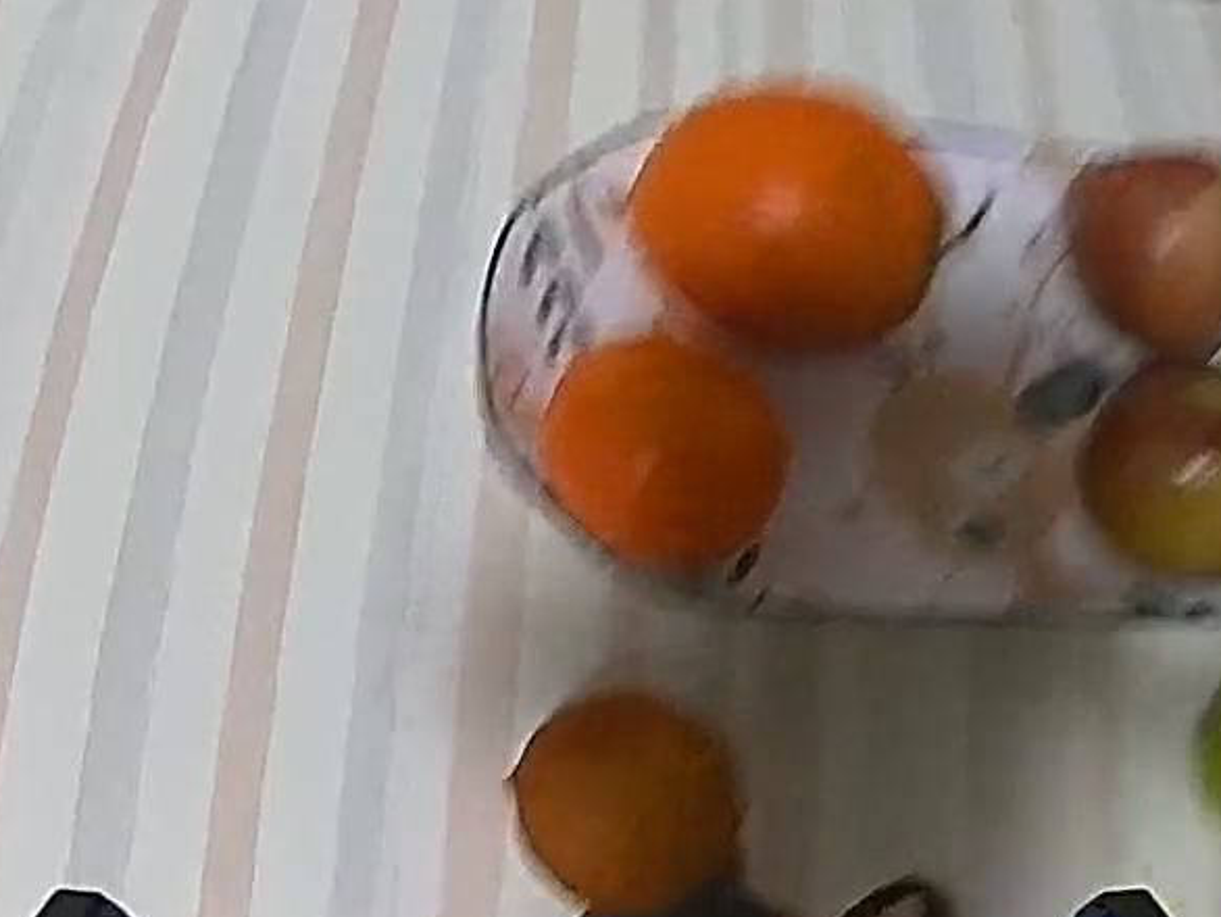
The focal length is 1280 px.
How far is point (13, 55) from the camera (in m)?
0.408
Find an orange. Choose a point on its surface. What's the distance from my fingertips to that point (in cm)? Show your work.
Where the fingertips would meet: at (592, 879), depth ≈ 13.1 cm
Orange: at (776, 207), depth ≈ 30.6 cm
Ahead = object depth - fingertip depth = 30.6 - 13.1 = 17.5 cm
Right of the fingertips ≈ 4.5 cm
Down from the fingertips ≈ -11.9 cm
Total distance = √(ahead² + right² + down²) = √(17.5² + 4.5² + (-11.9)²) = 21.6 cm
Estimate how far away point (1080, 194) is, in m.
0.346
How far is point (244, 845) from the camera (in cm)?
32.0
